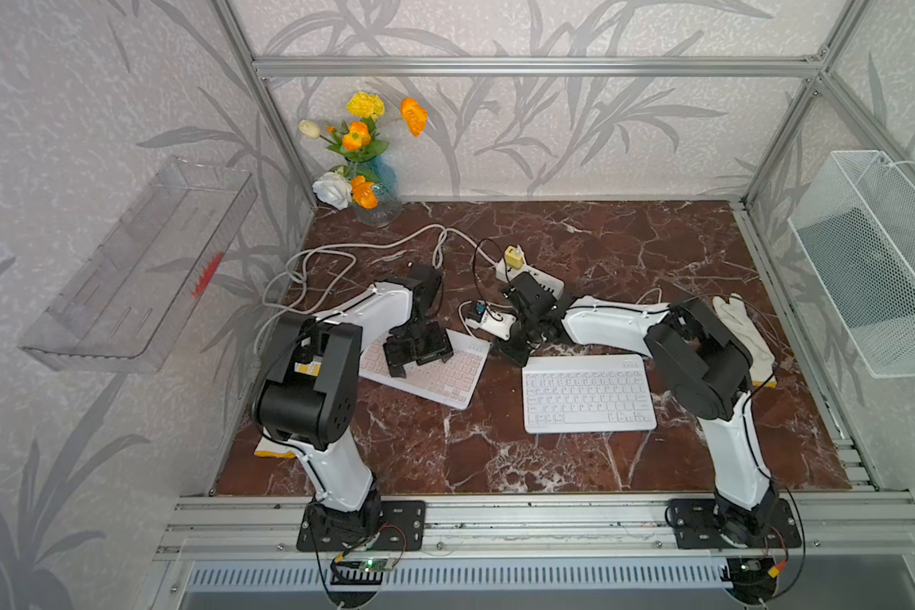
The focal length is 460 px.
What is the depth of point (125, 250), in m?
0.683
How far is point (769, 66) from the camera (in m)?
0.955
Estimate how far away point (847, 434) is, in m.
0.884
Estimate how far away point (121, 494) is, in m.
0.672
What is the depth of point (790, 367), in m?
0.937
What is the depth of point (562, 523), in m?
0.766
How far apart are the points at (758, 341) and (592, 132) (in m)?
0.594
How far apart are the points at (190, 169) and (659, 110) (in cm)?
95.6
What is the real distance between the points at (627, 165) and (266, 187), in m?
0.887
